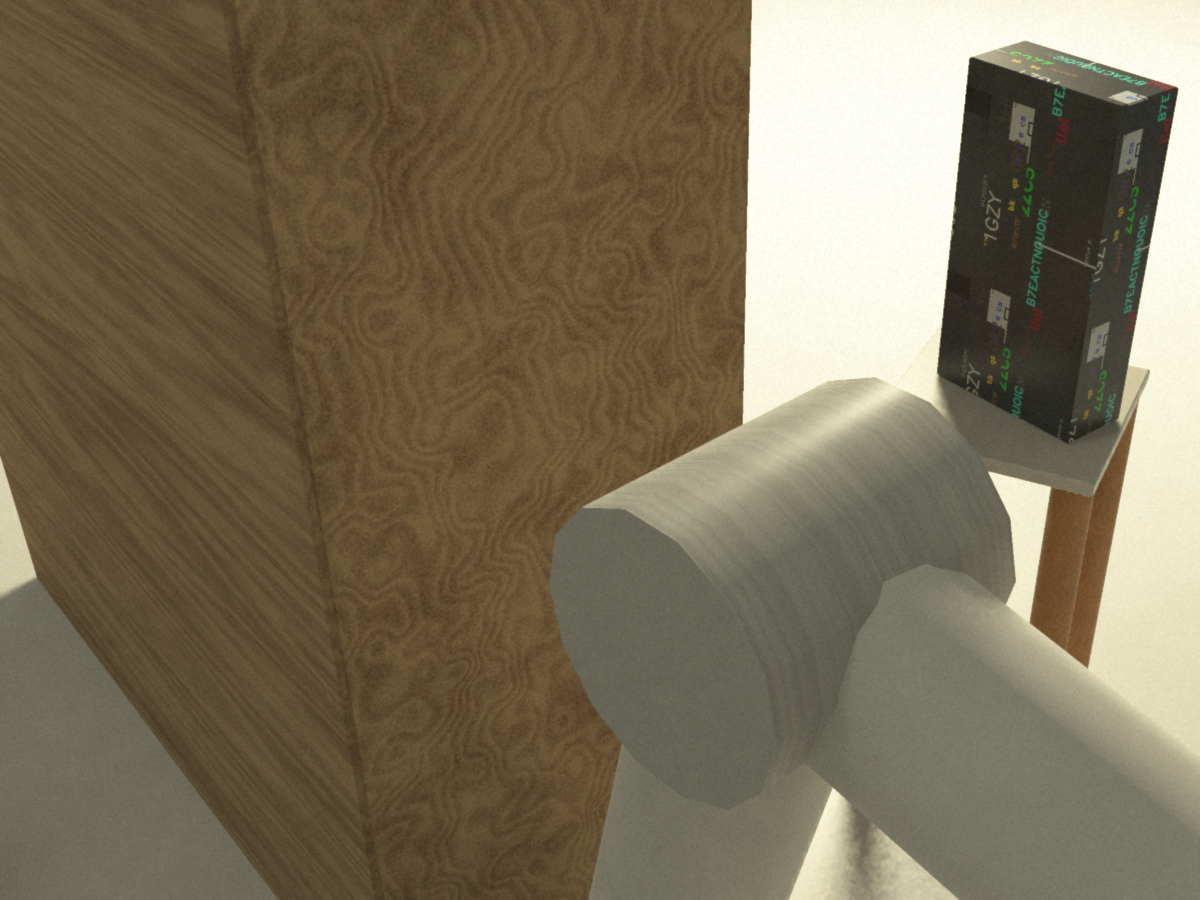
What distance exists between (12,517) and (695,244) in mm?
739

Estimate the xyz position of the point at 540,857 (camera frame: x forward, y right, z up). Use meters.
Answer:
(0.730, -0.029, -0.200)

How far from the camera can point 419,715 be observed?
24.98 inches

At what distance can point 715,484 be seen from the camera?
377 millimetres

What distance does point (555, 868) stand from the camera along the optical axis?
742 mm

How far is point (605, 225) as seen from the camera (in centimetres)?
58.3

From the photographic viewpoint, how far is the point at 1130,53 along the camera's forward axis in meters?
1.97

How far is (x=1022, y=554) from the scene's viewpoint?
1069mm

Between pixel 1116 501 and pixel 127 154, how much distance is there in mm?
560

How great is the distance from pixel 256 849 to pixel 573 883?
0.19 metres

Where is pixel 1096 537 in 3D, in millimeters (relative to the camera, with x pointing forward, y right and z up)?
(850, 283, -50)

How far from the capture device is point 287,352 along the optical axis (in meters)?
0.52

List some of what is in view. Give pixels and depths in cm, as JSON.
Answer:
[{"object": "box", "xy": [1051, 233], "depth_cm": 70.9}]

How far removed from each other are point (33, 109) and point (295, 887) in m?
0.41

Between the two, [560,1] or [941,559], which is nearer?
[941,559]

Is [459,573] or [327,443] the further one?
[459,573]

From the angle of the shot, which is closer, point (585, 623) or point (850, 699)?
point (850, 699)

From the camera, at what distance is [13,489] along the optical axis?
1.03 metres
